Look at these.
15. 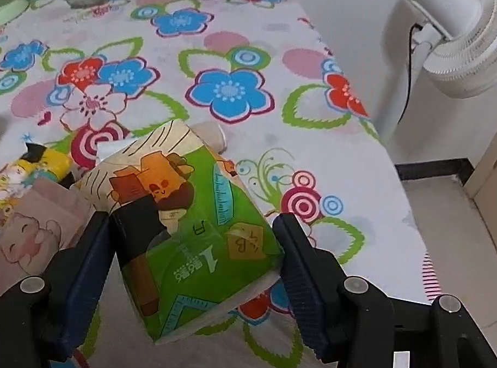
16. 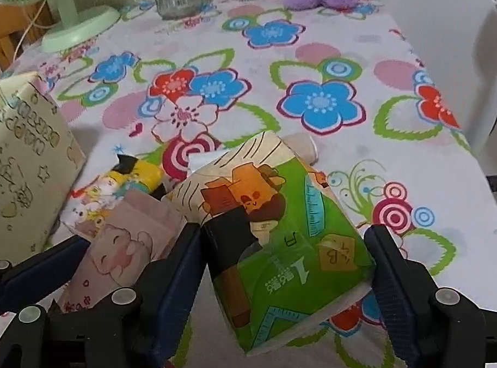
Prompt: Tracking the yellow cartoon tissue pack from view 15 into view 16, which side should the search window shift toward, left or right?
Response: Right

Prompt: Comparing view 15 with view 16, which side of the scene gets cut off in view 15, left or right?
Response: Left

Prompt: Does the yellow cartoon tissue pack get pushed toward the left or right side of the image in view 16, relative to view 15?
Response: Right

